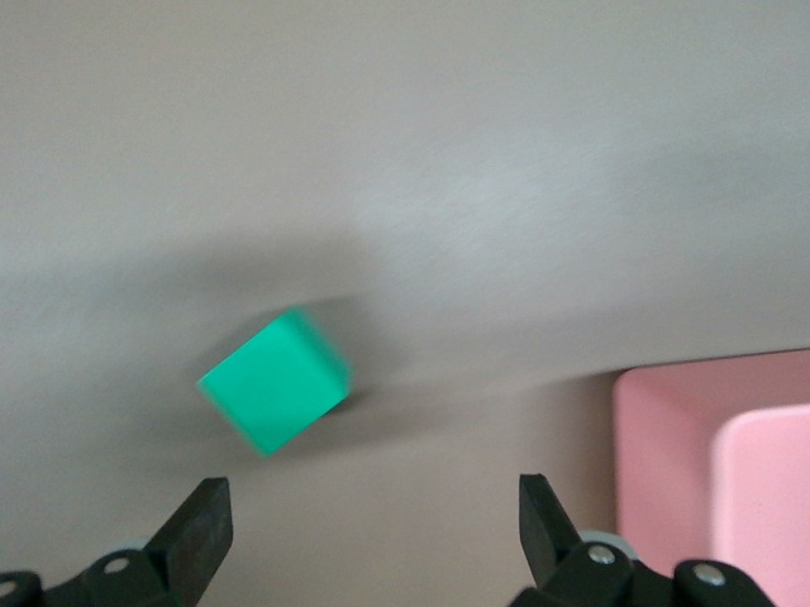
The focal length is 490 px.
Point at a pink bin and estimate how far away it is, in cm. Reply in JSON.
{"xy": [713, 433], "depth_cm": 19.8}
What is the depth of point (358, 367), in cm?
28.5
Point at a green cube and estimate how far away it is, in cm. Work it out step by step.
Position in the image: (285, 378)
Endpoints: (247, 343), (311, 423)
Apparent size = sqrt((311 - 247)**2 + (423 - 343)**2) = 102 px
Real size ~ 4.9 cm
Distance = focal length * real size / apparent size = 490 * 4.9 / 102 = 23.5 cm
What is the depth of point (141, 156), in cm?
25.9
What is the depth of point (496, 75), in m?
0.268
